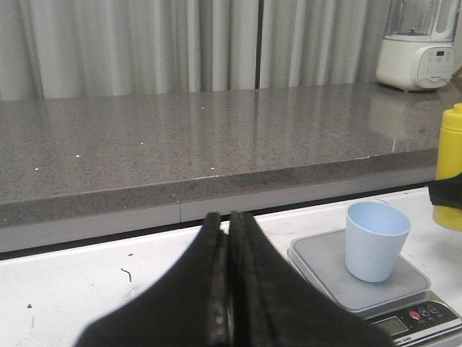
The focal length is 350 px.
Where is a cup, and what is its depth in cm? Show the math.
Position in the image: (372, 253)
Opposite edges: (355, 276), (385, 204)
Span in pixels = sqrt((385 - 355)^2 + (276 - 204)^2) = 78 px
Actual span ≈ 10.2 cm
Depth = focal length * actual span / span in pixels = 350 * 10.2 / 78 = 45.8 cm
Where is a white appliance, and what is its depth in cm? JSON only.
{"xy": [417, 54], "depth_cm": 115.1}
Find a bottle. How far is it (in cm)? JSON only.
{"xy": [448, 217], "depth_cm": 51.0}
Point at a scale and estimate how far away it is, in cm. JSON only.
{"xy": [400, 303], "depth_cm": 43.9}
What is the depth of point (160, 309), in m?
0.065
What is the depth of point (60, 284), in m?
0.499
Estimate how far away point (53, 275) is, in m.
0.513
